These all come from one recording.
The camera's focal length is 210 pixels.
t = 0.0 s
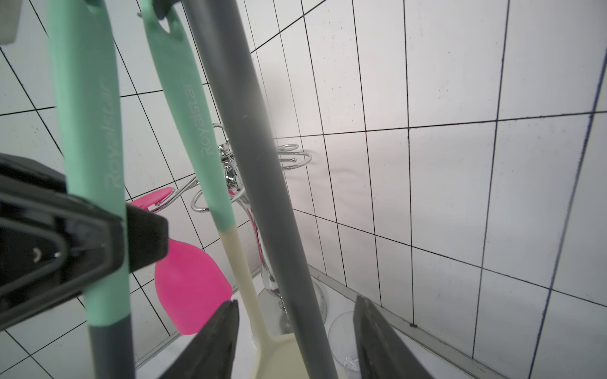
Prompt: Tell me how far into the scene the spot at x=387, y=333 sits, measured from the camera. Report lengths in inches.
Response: 2.8 inches

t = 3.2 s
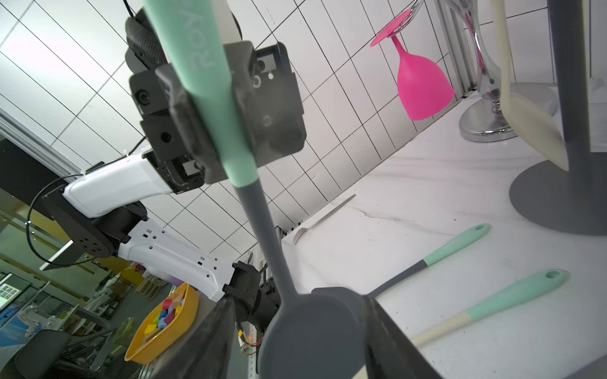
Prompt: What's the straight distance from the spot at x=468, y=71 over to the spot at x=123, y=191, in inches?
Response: 33.4 inches

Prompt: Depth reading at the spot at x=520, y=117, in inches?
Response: 9.8 inches

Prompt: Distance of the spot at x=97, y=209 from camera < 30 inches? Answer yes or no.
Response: yes

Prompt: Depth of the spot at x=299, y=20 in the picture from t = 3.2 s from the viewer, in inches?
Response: 20.8 inches

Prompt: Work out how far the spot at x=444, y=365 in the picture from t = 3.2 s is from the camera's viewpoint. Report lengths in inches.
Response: 10.4 inches

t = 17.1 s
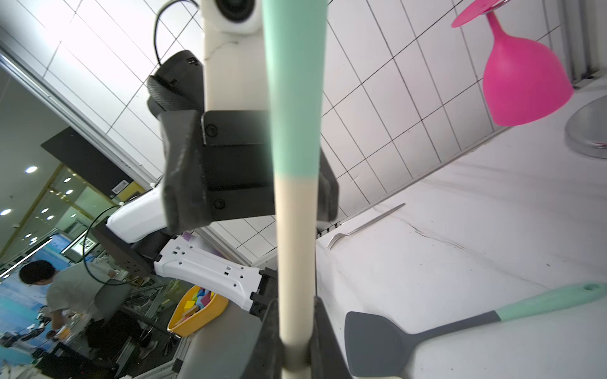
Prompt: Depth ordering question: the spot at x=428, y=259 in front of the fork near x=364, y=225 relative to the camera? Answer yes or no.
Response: yes

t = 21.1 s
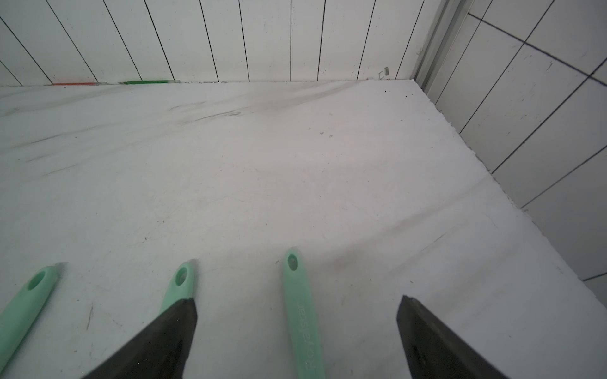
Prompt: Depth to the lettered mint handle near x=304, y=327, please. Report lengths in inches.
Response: 5.6 inches

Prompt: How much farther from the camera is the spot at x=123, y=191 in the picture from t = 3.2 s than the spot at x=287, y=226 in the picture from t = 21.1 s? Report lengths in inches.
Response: 3.3 inches

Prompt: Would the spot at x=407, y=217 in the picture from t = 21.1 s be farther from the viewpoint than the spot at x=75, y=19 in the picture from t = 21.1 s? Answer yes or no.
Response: no

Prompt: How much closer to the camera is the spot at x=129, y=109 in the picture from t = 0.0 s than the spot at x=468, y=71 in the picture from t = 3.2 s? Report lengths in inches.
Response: 7.9 inches

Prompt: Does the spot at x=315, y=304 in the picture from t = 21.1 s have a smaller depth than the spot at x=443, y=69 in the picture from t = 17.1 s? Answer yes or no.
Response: yes

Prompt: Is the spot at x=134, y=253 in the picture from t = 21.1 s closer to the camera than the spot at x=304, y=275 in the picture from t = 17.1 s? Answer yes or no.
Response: no

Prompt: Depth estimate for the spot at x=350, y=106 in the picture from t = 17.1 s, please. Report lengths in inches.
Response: 21.4 inches

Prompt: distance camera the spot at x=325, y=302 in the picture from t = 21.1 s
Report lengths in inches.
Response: 6.2 inches

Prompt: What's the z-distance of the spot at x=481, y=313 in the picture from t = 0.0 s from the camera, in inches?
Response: 10.7 inches

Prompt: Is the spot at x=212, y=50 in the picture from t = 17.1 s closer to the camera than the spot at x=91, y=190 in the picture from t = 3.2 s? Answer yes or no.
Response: yes

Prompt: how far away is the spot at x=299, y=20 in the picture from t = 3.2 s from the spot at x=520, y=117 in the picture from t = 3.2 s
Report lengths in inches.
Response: 19.4 inches

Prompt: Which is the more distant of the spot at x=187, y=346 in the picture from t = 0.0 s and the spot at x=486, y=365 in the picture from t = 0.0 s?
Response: the spot at x=486, y=365 in the picture from t = 0.0 s

